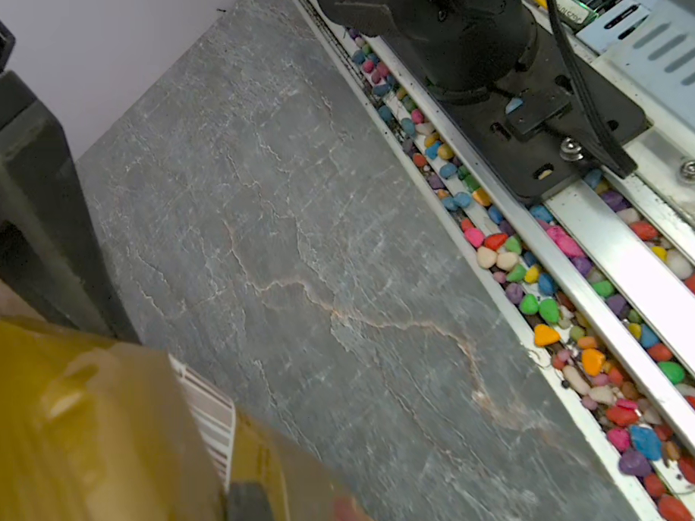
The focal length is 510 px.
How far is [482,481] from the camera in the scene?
0.291 m

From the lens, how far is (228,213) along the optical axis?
1.404ft

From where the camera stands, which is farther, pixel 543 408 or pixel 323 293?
pixel 323 293

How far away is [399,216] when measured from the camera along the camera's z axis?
35.9 centimetres

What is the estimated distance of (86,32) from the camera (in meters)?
0.503

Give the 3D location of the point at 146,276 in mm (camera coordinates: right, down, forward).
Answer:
(-185, 15, 447)

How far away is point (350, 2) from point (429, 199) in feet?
0.459

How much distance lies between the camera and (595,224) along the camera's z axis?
0.311 metres

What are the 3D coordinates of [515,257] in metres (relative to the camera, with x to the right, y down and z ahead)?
(0.091, -0.003, 0.331)

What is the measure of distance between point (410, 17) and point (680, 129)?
0.150m

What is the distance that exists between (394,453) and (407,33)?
212 mm

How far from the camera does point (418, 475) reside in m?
0.304

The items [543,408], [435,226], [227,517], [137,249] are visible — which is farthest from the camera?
[137,249]

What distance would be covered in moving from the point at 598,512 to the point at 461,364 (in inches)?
3.18

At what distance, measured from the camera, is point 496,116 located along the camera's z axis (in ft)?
1.121

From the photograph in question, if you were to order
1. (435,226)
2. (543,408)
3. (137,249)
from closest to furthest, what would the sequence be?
(543,408), (435,226), (137,249)

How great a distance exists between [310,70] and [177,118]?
15.8cm

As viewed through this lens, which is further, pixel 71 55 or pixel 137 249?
pixel 71 55

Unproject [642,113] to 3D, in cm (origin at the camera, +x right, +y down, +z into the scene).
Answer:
(14.7, -7.4, 31.1)

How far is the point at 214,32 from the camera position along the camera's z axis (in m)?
0.524

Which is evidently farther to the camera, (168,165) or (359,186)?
(168,165)

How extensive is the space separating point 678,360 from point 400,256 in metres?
0.139

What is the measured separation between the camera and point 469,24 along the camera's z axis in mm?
289
